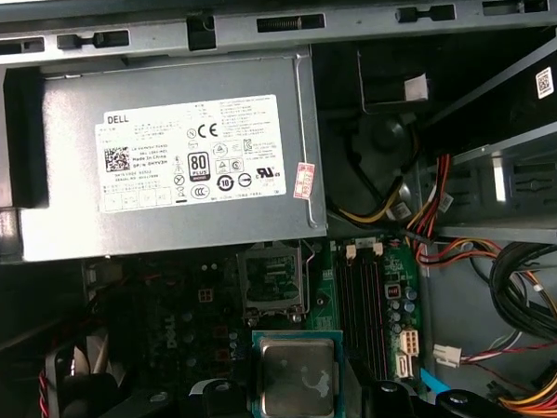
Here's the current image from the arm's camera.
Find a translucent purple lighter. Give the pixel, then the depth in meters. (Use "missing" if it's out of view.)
missing

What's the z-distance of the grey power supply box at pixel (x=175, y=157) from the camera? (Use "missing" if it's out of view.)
0.15 m

